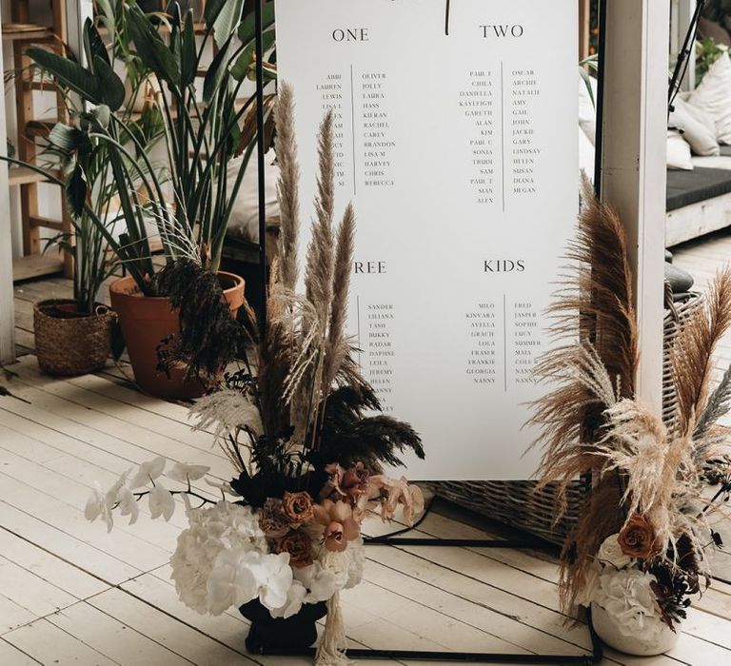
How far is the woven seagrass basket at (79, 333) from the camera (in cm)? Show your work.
Endpoints: (33, 337), (111, 337)
Physical size ≈ 28.5 cm
Size in pixels = 111 - 33 = 78 px
Focal length ≈ 1110 px
Distance from the camera = focal length * physical size / size in pixels = 1110 * 28.5 / 78 = 405.6 cm
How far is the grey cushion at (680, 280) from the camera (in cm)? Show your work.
Endpoints: (675, 265), (675, 294)
Physical size ≈ 7.7 cm
Size in pixels = 294 - 265 = 29 px
Distance from the camera = focal length * physical size / size in pixels = 1110 * 7.7 / 29 = 294.7 cm
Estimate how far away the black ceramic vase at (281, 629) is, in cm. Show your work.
Endpoints: (239, 610), (327, 612)
Physical size ≈ 17.9 cm
Size in pixels = sqrt((327 - 239)^2 + (612 - 610)^2) = 88 px
Distance from the camera = focal length * physical size / size in pixels = 1110 * 17.9 / 88 = 225.8 cm
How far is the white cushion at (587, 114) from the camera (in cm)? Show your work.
Endpoints: (589, 75), (589, 140)
Physical size ≈ 34.2 cm
Size in pixels = 140 - 75 = 65 px
Distance from the camera = focal length * physical size / size in pixels = 1110 * 34.2 / 65 = 584.0 cm
